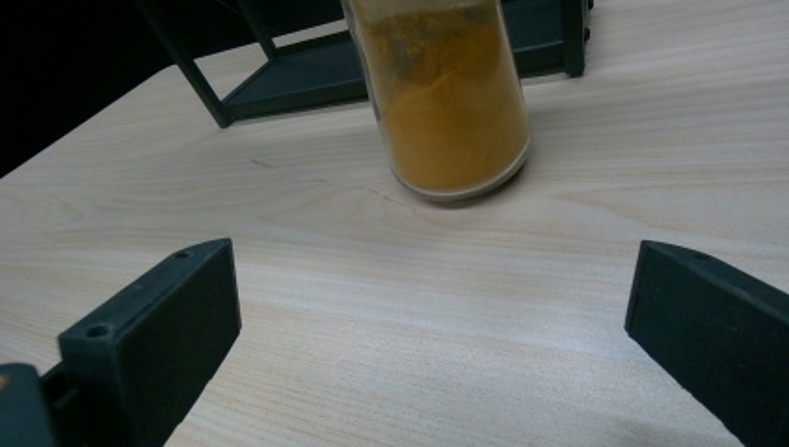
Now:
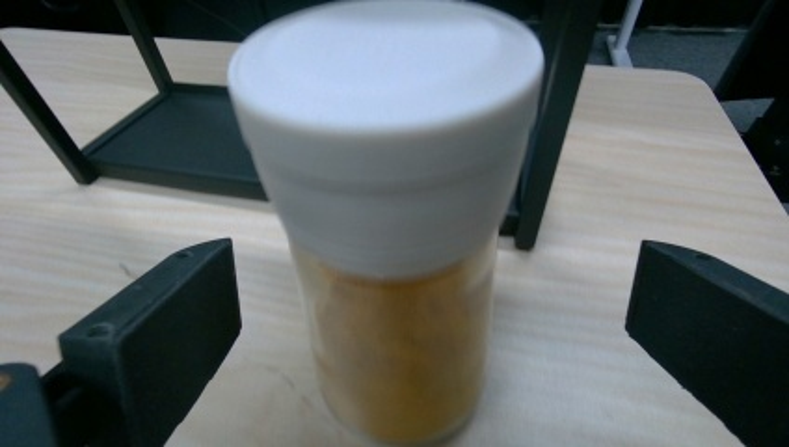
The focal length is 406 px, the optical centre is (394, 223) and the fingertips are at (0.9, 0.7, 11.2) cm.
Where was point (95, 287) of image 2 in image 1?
[237, 174]
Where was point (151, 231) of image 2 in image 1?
[271, 139]
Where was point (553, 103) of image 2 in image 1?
out of view
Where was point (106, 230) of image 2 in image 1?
[241, 145]
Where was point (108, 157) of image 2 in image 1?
[239, 101]
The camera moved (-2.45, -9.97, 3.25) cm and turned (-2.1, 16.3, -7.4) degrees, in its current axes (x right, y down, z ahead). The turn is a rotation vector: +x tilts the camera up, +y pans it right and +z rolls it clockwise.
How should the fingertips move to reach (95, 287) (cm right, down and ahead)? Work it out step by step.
Match in image 1: (237, 174)
Lens distortion: small
Corrected for the turn = (237, 174) rotated by (2.1, -16.3, 7.4) degrees = (93, 117)
Shift in y = 117 − 287 = -170 px
Pixels from centre = 117 − 223 = -106 px
Depth = (focal length × move down − pixels from centre × move ahead) ÷ shift = (406 × (-9.97) − (-106) × 3.25) ÷ (-170) = (-4047.82 − (-344.5)) ÷ (-170) = -3703.32 ÷ (-170) = 21.8 cm
Right of the camera ≈ -16.2 cm
Down from the camera ≈ 3.5 cm
Offset = (right, down, depth) − fingertips = (-16.2, 3.5, 21.8) − (0.9, 0.7, 11.2) = (-17.1, 2.8, 10.6) cm
Between the fingers? no
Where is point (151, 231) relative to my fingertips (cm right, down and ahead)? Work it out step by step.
Match in image 1: (271, 139)
Lens distortion: small
Corrected for the turn = (271, 139) rotated by (2.1, -16.3, 7.4) degrees = (143, 85)
Shift in y = 85 − 231 = -146 px
Pixels from centre = 85 − 223 = -138 px
Depth = (focal length × move down − pixels from centre × move ahead) ÷ shift = (406 × (-9.97) − (-138) × 3.25) ÷ (-146) = (-4047.82 − (-448.5)) ÷ (-146) = -3599.32 ÷ (-146) = 24.7 cm
Right of the camera = (x − centre x) × depth ÷ focal length = (151 − 394) × 24.7 ÷ 406 = -14.8 cm
Down from the camera = (y − centre y) × depth ÷ focal length = (231 − 223) × 24.7 ÷ 406 = 0.5 cm
Offset = (right, down, depth) − fingertips = (-14.8, 0.5, 24.7) − (0.9, 0.7, 11.2) = (-15.7, -0.2, 13.5) cm
Between the fingers? no
